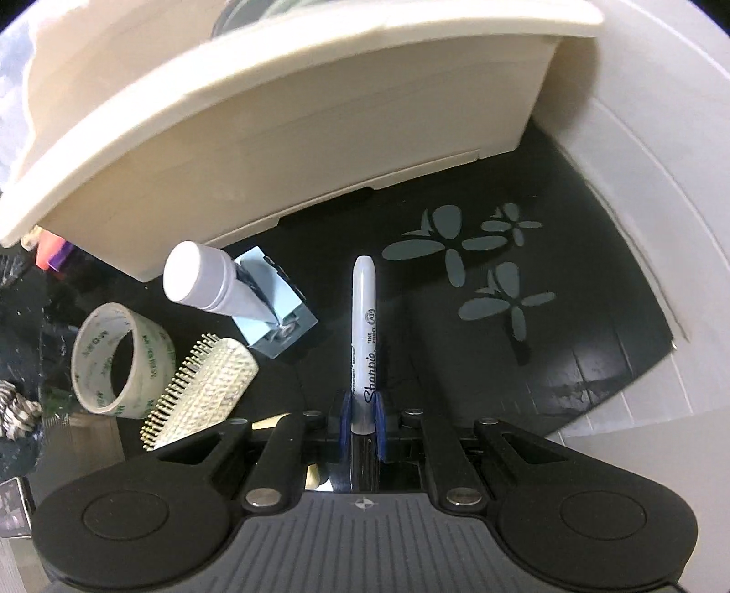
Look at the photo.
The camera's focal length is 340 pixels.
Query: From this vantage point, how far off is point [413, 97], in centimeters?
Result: 18.3 centimeters
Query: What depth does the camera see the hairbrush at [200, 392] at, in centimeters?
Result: 21.0 centimeters
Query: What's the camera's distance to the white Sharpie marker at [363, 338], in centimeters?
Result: 13.6 centimeters
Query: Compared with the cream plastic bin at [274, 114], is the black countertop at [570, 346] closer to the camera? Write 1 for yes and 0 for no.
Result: 0
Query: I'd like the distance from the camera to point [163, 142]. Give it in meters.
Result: 0.144 meters
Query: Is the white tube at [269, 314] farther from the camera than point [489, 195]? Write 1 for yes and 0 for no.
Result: 0
